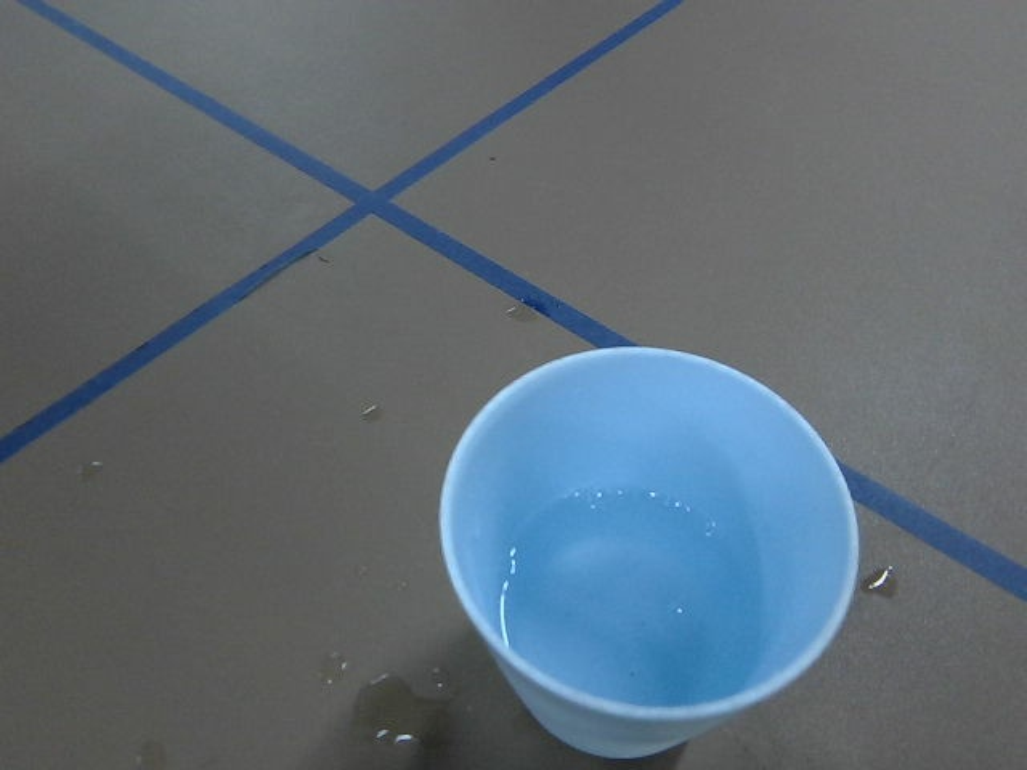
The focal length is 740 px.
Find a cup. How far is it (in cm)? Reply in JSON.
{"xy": [647, 520], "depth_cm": 20.2}
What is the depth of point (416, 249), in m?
0.307
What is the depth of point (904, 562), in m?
0.217
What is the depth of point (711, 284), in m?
0.288
